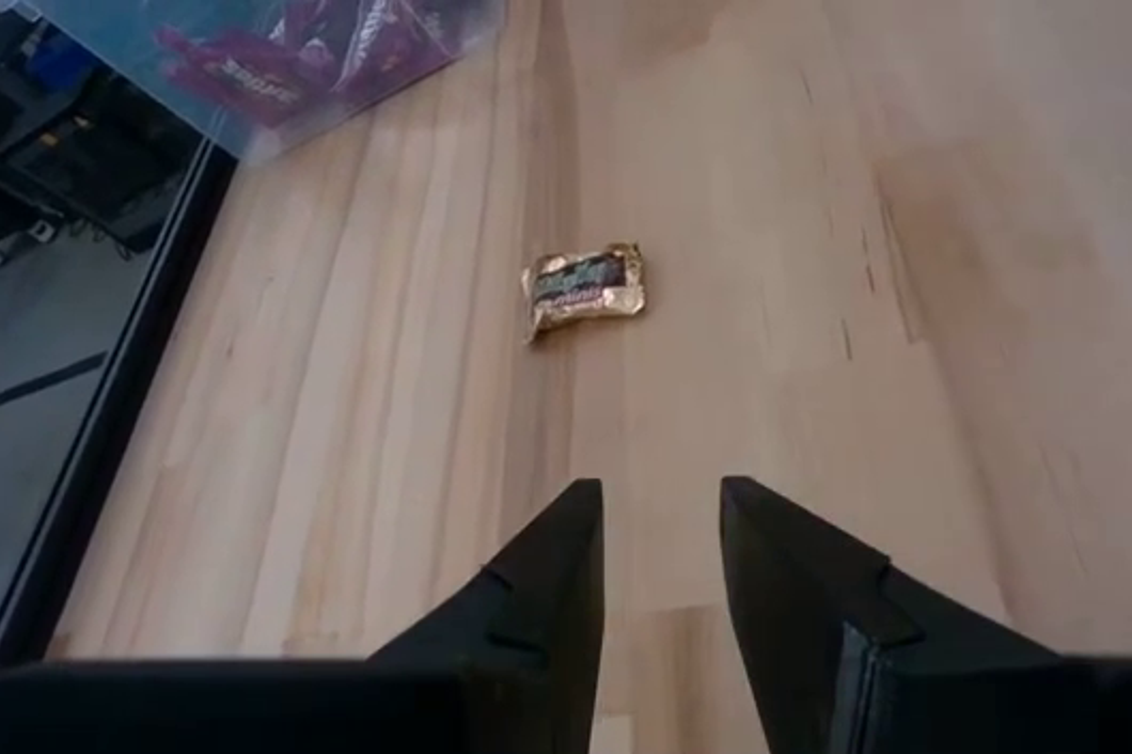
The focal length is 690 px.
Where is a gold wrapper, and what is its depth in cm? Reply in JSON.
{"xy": [582, 287], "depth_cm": 25.0}
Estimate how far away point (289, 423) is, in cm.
31.1
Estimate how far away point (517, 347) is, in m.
0.266
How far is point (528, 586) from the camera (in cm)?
7.1
